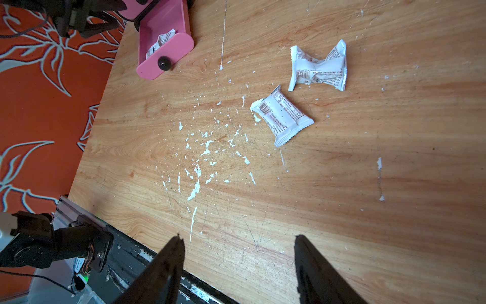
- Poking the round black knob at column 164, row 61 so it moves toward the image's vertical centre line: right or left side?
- Left
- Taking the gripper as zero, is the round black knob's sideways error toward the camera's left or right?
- Left
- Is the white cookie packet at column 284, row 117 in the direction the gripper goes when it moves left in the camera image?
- No
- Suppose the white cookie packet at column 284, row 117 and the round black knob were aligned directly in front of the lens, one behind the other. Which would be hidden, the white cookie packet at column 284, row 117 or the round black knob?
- The round black knob
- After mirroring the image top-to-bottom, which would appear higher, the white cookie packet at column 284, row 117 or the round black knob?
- The white cookie packet
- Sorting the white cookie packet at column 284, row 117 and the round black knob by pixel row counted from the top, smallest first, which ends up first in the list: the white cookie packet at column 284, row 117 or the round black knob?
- The round black knob
